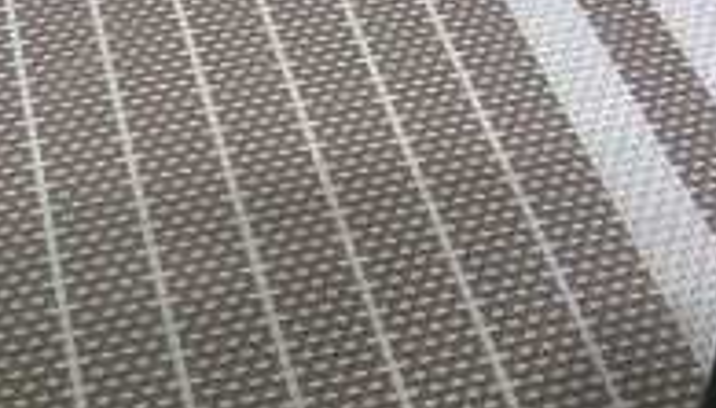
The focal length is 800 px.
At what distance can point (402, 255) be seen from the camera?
108 millimetres

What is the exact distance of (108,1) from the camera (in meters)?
0.12

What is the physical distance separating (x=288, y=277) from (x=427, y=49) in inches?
1.77

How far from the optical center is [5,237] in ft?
0.33

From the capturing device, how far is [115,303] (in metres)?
0.10

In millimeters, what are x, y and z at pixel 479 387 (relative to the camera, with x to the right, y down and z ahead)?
(15, 23, 100)

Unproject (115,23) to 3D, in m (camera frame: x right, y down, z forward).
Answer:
(-0.038, -0.028, 0.122)

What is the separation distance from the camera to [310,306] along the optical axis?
10.2 cm

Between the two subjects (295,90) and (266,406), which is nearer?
(266,406)

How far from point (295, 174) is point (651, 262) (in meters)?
0.05

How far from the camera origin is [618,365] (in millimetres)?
105

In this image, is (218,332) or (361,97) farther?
(361,97)

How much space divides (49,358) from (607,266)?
74 mm

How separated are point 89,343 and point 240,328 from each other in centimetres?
1.9

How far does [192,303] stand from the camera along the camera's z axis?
100 millimetres

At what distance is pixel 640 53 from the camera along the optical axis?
13.3 centimetres

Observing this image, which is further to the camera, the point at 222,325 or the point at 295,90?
the point at 295,90

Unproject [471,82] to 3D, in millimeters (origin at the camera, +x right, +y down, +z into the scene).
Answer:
(16, -18, 125)

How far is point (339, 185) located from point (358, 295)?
0.66 inches

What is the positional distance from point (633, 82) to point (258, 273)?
6.6 cm

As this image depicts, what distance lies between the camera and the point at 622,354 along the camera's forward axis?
4.16 inches
